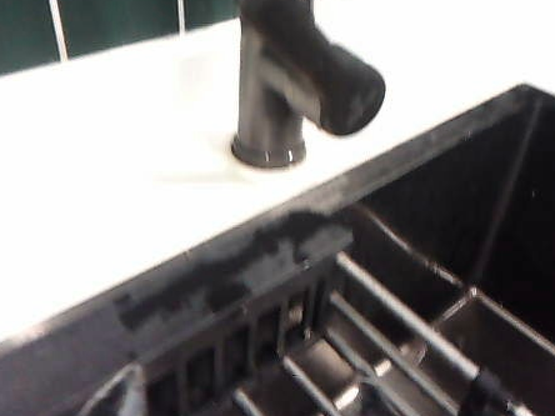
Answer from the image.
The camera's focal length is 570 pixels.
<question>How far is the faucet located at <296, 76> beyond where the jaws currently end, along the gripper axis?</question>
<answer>19.1 cm from the fingertips.</answer>
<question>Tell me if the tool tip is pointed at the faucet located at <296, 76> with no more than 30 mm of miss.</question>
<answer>yes</answer>
